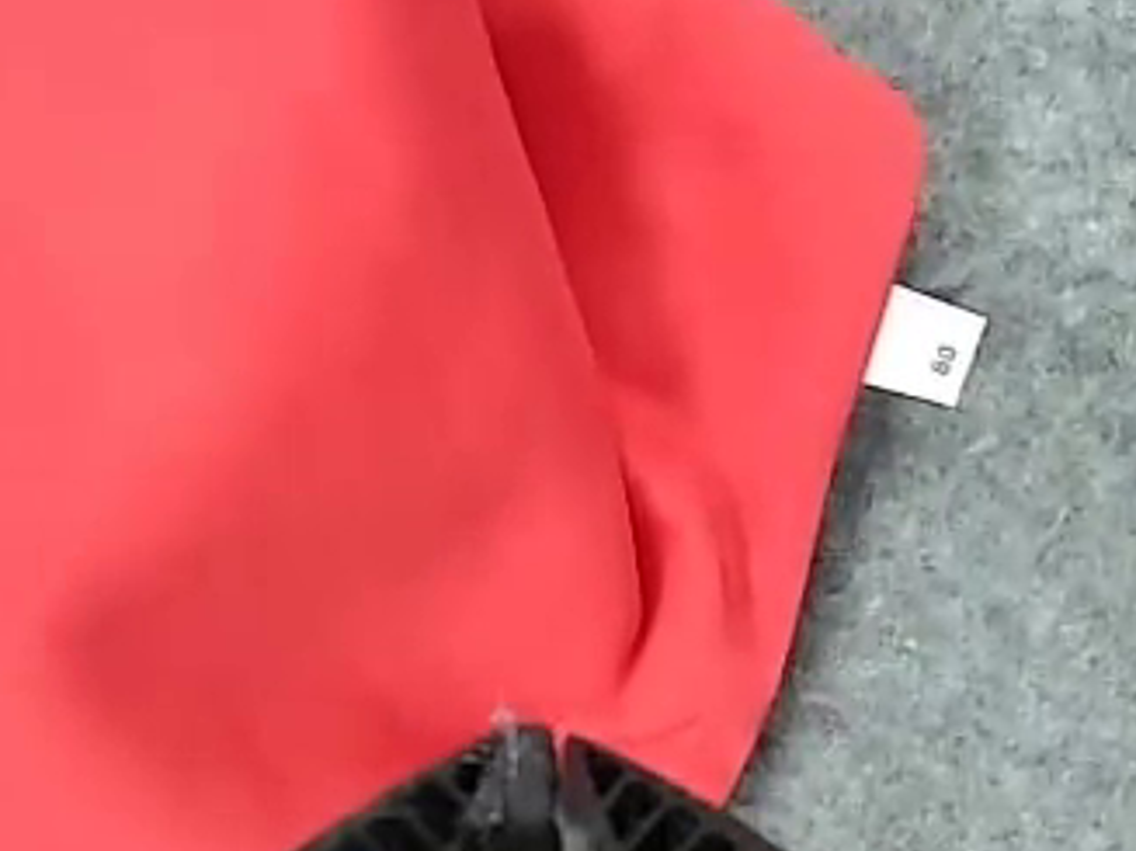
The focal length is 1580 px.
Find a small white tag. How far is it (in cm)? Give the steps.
Position in the image: (929, 342)
Opposite edges: (877, 333), (969, 364)
Size in the image = √((969 − 877)² + (364 − 333)²) = 97 px
Real size ≈ 1.5 cm
Depth = focal length × real size ÷ size in the image = 1580 × 1.5 ÷ 97 = 24.4 cm
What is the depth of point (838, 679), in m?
0.26
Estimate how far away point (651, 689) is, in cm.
23.6
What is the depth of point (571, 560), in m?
0.22
